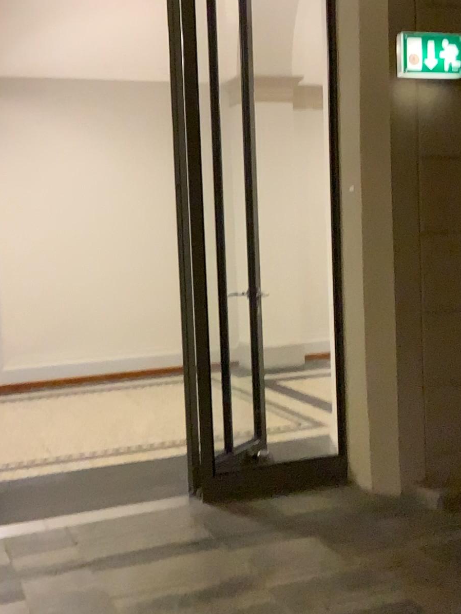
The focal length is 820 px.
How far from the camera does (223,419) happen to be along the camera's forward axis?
4500 mm

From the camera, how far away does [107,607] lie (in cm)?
313

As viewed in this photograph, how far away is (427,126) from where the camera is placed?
14.2 feet

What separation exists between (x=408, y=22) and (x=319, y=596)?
2.83 metres

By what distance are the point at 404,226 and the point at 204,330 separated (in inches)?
46.6

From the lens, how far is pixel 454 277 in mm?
4448

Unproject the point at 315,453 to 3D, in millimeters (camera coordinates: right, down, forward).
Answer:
(490, 847, 4765)

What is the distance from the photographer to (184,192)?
4219mm

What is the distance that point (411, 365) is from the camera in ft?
14.5

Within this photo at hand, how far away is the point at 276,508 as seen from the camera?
4189 mm

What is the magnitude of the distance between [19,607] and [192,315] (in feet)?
5.69

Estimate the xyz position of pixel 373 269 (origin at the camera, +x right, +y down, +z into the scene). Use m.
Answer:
(0.75, -0.20, 4.34)

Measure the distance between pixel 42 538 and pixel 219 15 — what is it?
297 centimetres

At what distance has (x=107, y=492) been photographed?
4.42m

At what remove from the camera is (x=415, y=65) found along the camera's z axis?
423cm

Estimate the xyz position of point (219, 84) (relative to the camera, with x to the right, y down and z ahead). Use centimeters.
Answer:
(-6, -127, 467)
